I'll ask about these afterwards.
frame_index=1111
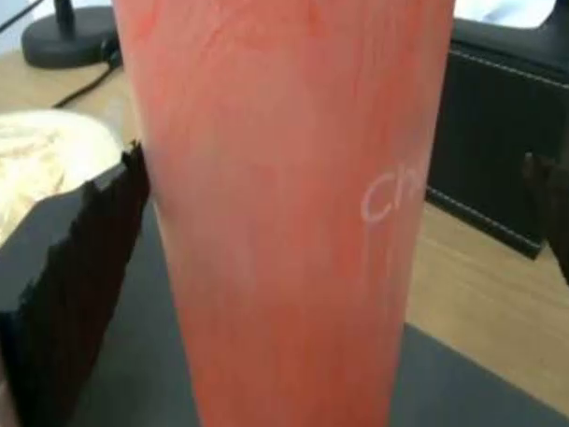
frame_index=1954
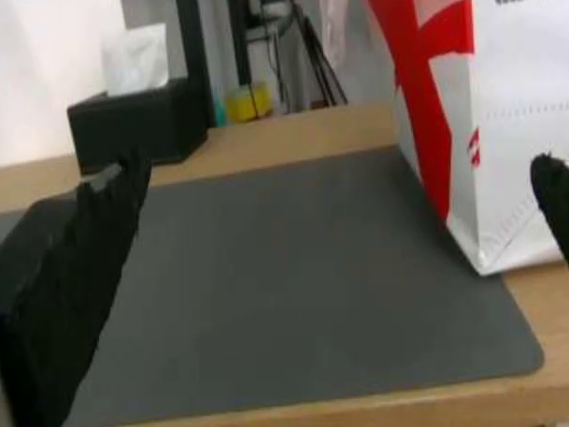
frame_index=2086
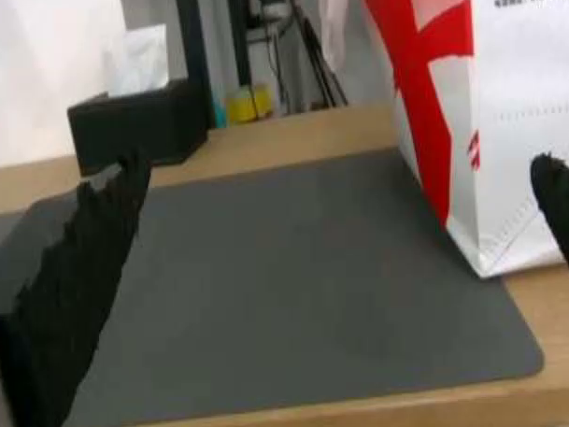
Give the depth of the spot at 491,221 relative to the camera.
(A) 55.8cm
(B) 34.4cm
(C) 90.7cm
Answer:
(B) 34.4cm
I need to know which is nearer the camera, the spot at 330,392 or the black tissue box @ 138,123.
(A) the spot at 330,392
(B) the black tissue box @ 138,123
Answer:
(A) the spot at 330,392
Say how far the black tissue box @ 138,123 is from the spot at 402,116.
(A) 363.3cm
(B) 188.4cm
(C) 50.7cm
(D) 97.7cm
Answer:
(C) 50.7cm
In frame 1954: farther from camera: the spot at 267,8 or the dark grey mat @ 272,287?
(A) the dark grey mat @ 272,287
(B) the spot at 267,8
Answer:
(B) the spot at 267,8
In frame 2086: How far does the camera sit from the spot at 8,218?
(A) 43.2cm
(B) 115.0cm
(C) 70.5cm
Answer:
(C) 70.5cm
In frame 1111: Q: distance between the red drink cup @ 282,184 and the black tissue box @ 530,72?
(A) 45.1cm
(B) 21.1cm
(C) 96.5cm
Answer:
(B) 21.1cm
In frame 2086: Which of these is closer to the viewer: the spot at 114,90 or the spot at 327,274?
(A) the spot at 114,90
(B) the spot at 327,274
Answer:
(B) the spot at 327,274
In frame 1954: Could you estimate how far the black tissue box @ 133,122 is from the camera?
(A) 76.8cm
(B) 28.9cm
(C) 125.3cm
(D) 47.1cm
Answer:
(A) 76.8cm
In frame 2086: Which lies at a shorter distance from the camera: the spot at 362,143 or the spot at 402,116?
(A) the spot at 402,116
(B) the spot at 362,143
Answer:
(A) the spot at 402,116
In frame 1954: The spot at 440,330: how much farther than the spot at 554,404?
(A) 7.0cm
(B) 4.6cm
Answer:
(B) 4.6cm
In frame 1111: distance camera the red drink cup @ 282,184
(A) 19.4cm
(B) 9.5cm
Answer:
(B) 9.5cm
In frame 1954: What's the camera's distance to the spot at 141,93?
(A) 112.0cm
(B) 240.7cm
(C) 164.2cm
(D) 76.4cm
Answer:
(D) 76.4cm
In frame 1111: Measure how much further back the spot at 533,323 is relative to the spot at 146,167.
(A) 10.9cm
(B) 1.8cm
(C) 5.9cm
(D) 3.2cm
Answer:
(A) 10.9cm
